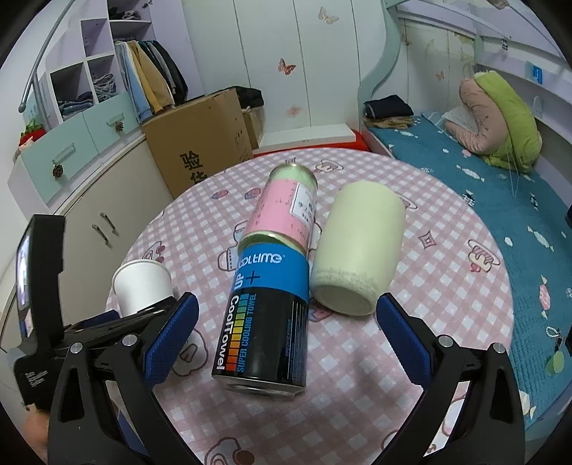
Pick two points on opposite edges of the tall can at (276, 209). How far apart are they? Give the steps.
Actual size ≈ 5.9 cm
Opposite edges: (256, 206), (313, 216)
Size in the image = √((313 - 256)² + (216 - 206)²) = 58 px
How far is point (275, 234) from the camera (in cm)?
18.5
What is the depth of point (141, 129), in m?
0.95
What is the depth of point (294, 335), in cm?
13.1
